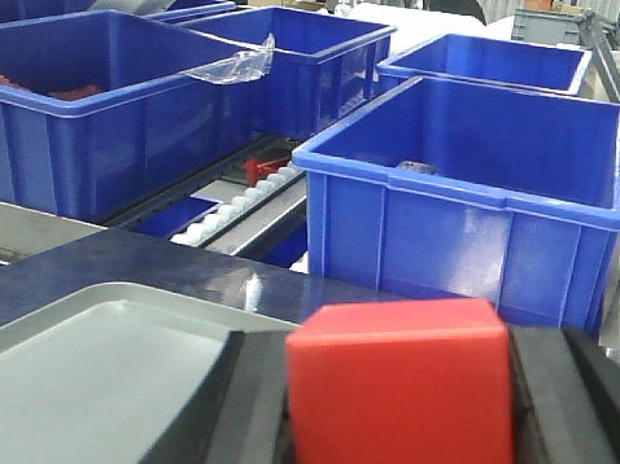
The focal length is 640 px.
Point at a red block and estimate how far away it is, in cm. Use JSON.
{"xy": [400, 390], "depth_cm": 8.7}
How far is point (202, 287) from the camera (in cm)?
66.9
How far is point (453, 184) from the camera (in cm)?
66.9
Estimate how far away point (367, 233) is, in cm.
72.7
